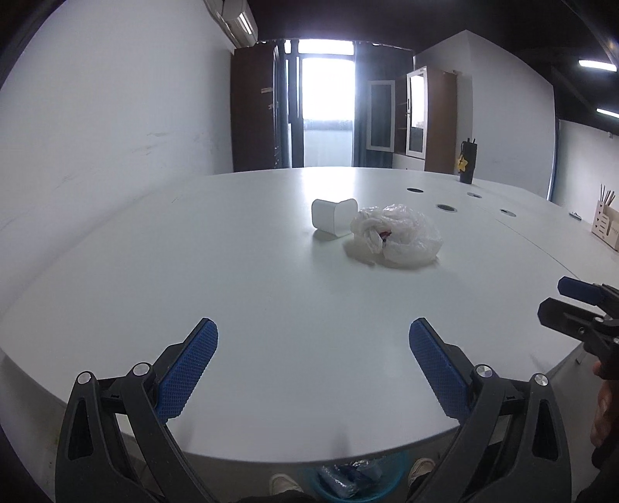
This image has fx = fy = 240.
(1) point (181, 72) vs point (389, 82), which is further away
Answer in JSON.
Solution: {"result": "point (389, 82)"}
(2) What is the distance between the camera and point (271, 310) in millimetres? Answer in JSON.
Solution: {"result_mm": 244}
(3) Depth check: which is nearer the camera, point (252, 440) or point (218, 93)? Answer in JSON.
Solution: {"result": "point (252, 440)"}
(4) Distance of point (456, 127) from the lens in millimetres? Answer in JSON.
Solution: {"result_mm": 1886}
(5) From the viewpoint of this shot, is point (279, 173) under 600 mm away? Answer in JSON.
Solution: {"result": false}
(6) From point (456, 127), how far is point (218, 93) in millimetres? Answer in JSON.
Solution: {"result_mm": 2358}
